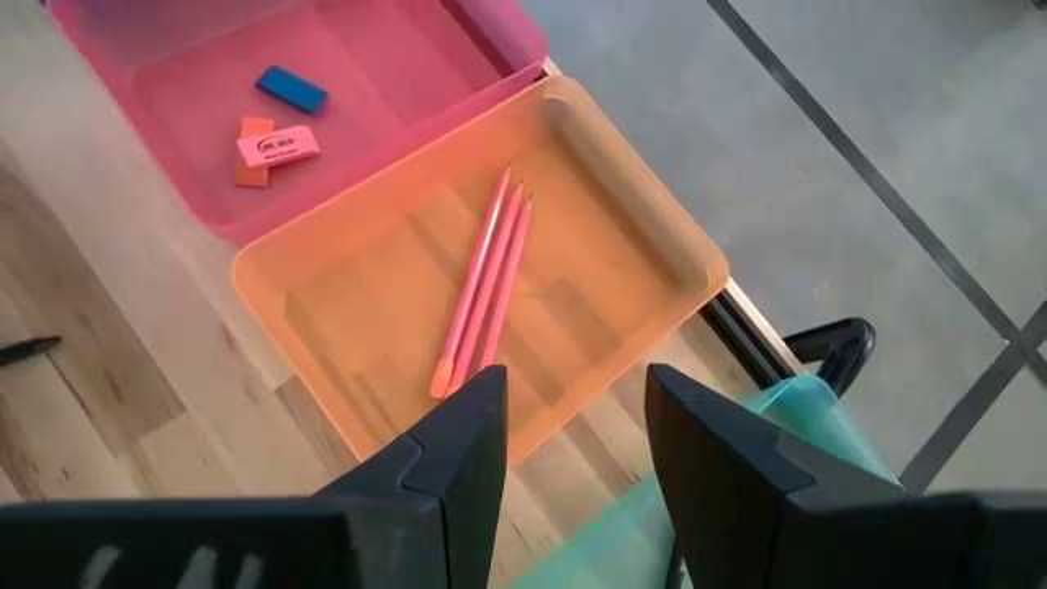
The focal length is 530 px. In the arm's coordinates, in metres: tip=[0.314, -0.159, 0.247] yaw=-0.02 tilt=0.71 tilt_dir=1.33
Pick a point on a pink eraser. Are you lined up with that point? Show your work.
Pink eraser: pixel (285, 146)
Where the gripper would land, going straight down: (477, 449)
Error right in the image ≈ -0.143 m
Error up in the image ≈ 0.202 m
Image right, in the arm's axes = (cos(yaw), sin(yaw)) = (cos(-0.02), sin(-0.02)) = (1.000, -0.020)
Image up, in the arm's axes = (-sin(yaw), cos(yaw)) = (0.020, 1.000)
Move = error right × image right + error up × image up = -0.143 × (1.000, -0.020) + 0.202 × (0.020, 1.000) = (-0.139, 0.205) m
Target = tip + move = (0.314, -0.159) + (-0.139, 0.205) = (0.175, 0.046) m
Length of the move = √((-0.139)² + 0.205²) = 0.248 m
Lined up (within 0.02 m)? 0.248 ≥ 0.02, so no
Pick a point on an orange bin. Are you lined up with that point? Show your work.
Orange bin: pixel (350, 278)
Where the gripper would land, going straight down: (477, 449)
Error right in the image ≈ -0.091 m
Error up in the image ≈ 0.112 m
Image right, in the arm's axes = (cos(yaw), sin(yaw)) = (cos(-0.02), sin(-0.02)) = (1.000, -0.020)
Image up, in the arm's axes = (-sin(yaw), cos(yaw)) = (0.020, 1.000)
Move = error right × image right + error up × image up = -0.091 × (1.000, -0.020) + 0.112 × (0.020, 1.000) = (-0.089, 0.114) m
Target = tip + move = (0.314, -0.159) + (-0.089, 0.114) = (0.225, -0.045) m
Length of the move = √((-0.089)² + 0.114²) = 0.145 m
Lined up (within 0.02 m)? 0.145 ≥ 0.02, so no
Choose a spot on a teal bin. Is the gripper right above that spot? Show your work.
Teal bin: pixel (612, 557)
Where the gripper would land, going straight down: (477, 449)
Error right in the image ≈ 0.092 m
Error up in the image ≈ -0.068 m
Image right, in the arm's axes = (cos(yaw), sin(yaw)) = (cos(-0.02), sin(-0.02)) = (1.000, -0.020)
Image up, in the arm's axes = (-sin(yaw), cos(yaw)) = (0.020, 1.000)
Move = error right × image right + error up × image up = 0.092 × (1.000, -0.020) + (-0.068) × (0.020, 1.000) = (0.091, -0.070) m
Target = tip + move = (0.314, -0.159) + (0.091, -0.070) = (0.405, -0.229) m
Length of the move = √(0.091² + (-0.070)²) = 0.115 m
Lined up (within 0.02 m)? 0.115 ≥ 0.02, so no
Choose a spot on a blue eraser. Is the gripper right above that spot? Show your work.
Blue eraser: pixel (282, 84)
Where the gripper would land, going straight down: (477, 449)
Error right in the image ≈ -0.153 m
Error up in the image ≈ 0.255 m
Image right, in the arm's axes = (cos(yaw), sin(yaw)) = (cos(-0.02), sin(-0.02)) = (1.000, -0.020)
Image up, in the arm's axes = (-sin(yaw), cos(yaw)) = (0.020, 1.000)
Move = error right × image right + error up × image up = -0.153 × (1.000, -0.020) + 0.255 × (0.020, 1.000) = (-0.148, 0.258) m
Target = tip + move = (0.314, -0.159) + (-0.148, 0.258) = (0.166, 0.099) m
Length of the move = √((-0.148)² + 0.258²) = 0.297 m
Lined up (within 0.02 m)? 0.297 ≥ 0.02, so no
